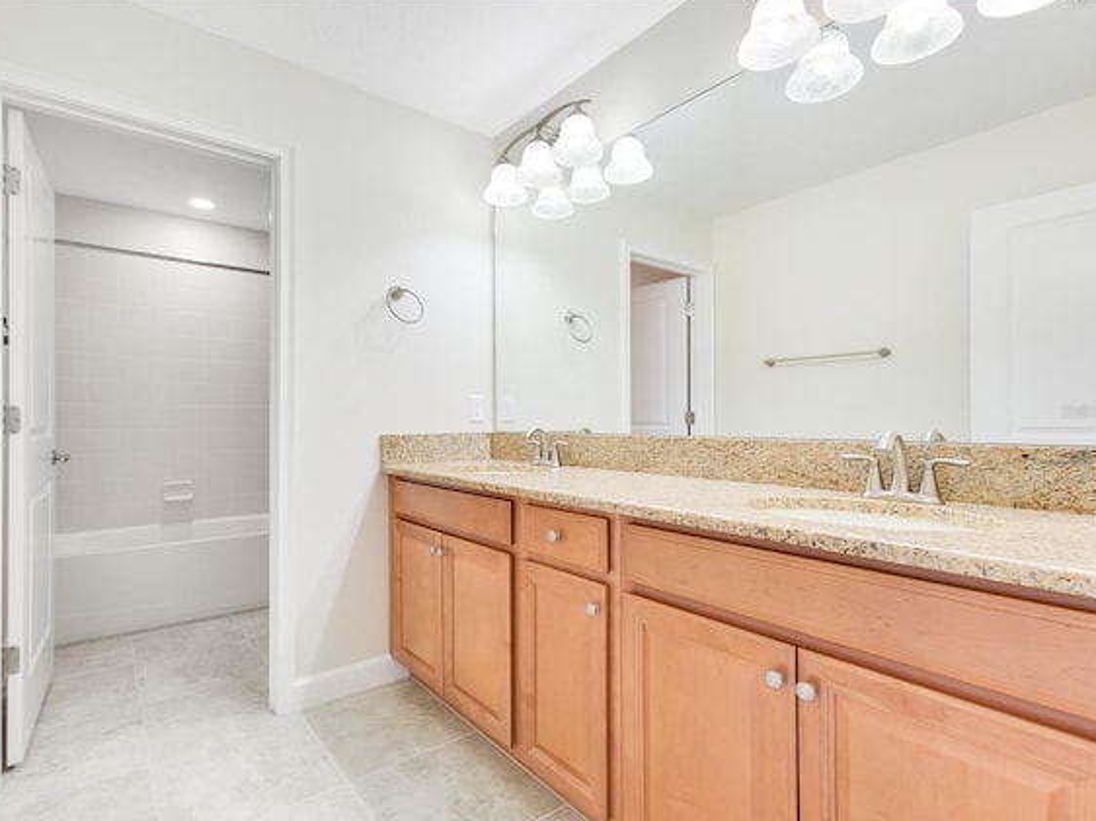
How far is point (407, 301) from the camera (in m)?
2.17
